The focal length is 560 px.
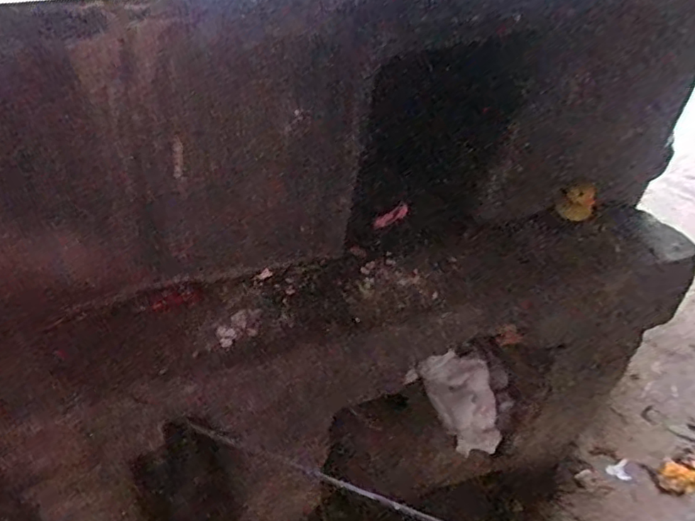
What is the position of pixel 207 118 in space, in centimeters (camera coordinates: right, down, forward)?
(-13.5, -13.4, 51.7)

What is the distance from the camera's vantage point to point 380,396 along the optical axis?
0.853 m

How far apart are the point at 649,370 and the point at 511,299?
1.702 feet

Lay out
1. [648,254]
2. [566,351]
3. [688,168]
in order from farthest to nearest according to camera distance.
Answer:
[688,168] → [566,351] → [648,254]

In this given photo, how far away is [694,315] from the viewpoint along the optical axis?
1300mm

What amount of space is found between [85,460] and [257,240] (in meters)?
0.411

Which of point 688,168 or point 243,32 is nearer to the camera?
point 243,32

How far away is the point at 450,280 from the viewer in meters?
0.819

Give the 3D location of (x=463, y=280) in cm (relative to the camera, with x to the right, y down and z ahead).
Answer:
(15.0, 2.8, 82.2)

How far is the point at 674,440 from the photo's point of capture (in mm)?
1086

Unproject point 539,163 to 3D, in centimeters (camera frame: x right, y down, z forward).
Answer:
(23.4, -12.3, 78.5)

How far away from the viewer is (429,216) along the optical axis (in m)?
0.793

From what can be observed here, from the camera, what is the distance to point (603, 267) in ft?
2.560

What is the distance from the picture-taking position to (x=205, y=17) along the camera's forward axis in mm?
450

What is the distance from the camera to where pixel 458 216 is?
79.2cm

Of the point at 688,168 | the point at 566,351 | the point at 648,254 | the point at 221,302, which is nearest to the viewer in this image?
the point at 221,302

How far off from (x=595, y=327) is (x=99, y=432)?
692 mm

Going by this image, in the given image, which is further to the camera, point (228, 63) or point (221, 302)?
point (221, 302)

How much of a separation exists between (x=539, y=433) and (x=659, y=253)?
0.998ft

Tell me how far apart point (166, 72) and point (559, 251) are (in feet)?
1.791

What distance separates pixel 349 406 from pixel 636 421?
1.841ft

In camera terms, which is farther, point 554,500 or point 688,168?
point 688,168

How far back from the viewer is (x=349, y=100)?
1.912 feet
